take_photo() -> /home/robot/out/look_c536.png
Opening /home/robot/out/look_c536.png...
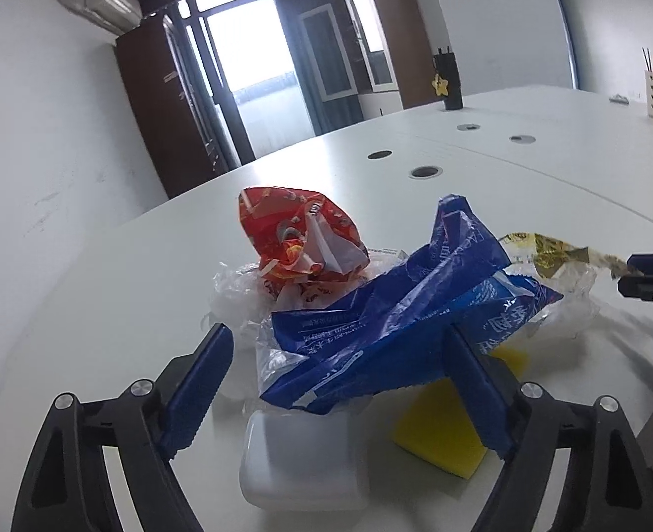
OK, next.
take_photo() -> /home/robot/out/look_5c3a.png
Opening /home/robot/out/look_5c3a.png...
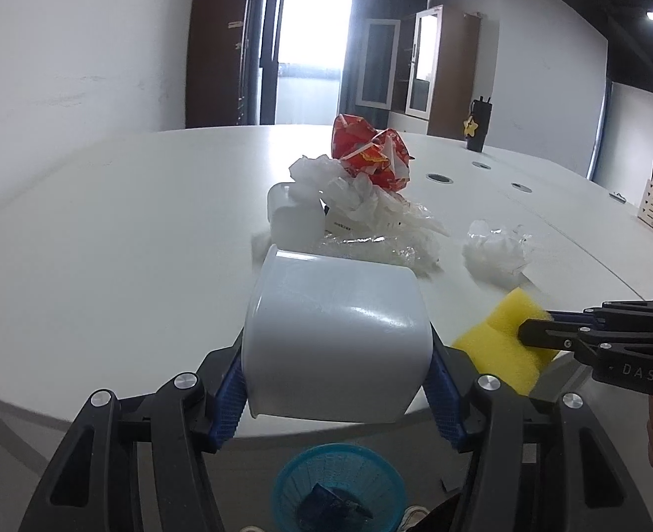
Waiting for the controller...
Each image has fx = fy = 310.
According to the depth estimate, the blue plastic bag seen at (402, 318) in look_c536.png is 11.3 centimetres from the camera.
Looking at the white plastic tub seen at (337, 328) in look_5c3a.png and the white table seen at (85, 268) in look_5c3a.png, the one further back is the white table.
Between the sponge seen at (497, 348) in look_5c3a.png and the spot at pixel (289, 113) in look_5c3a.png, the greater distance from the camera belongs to the spot at pixel (289, 113) in look_5c3a.png.
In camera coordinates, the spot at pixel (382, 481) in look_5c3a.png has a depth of 54.8 centimetres.
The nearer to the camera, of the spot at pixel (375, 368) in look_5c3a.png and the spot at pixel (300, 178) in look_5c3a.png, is the spot at pixel (375, 368) in look_5c3a.png.
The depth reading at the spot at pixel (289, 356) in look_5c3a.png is 9.0 centimetres.
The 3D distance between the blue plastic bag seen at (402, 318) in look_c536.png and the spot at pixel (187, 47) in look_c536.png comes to 331.9 centimetres.
